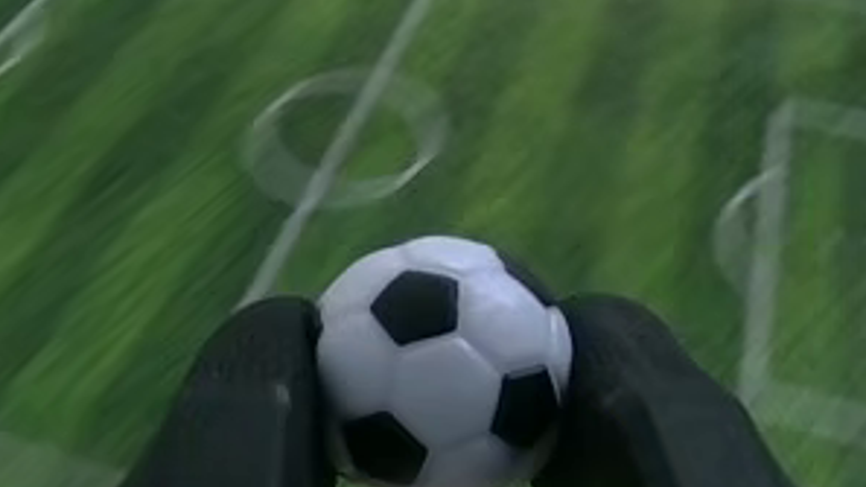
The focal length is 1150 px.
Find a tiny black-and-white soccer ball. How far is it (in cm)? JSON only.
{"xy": [435, 368], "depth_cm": 8.5}
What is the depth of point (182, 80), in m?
0.231
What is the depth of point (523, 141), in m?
0.218
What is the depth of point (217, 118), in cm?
22.2
